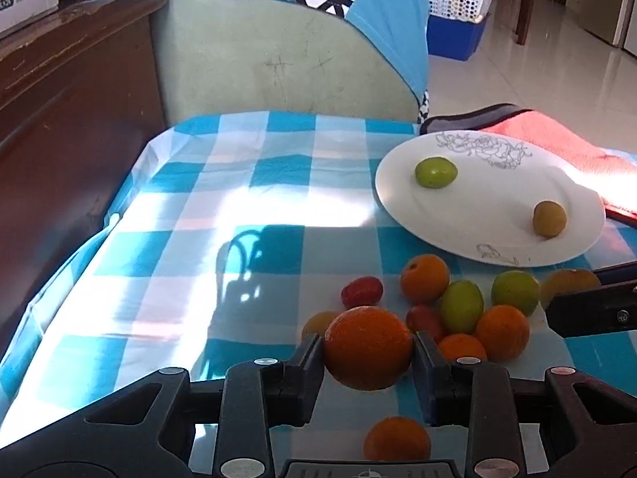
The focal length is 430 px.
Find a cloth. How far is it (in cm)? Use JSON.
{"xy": [242, 223], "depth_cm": 33.7}
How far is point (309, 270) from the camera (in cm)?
29.9
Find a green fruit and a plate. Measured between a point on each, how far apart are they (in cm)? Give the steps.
Green fruit: at (462, 302), depth ≈ 25.2 cm
Plate: at (478, 218), depth ≈ 34.9 cm
Offset in the image plane ≈ 6.4 cm
Depth offset = 34.9 - 25.2 = 9.7 cm
Straight-line distance = sqrt(offset in the image plane^2 + depth offset^2) = sqrt(6.4^2 + 9.7^2) = 11.6 cm
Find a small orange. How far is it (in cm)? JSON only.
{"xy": [397, 438], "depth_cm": 18.3}
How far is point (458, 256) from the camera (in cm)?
31.5
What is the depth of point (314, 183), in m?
0.386
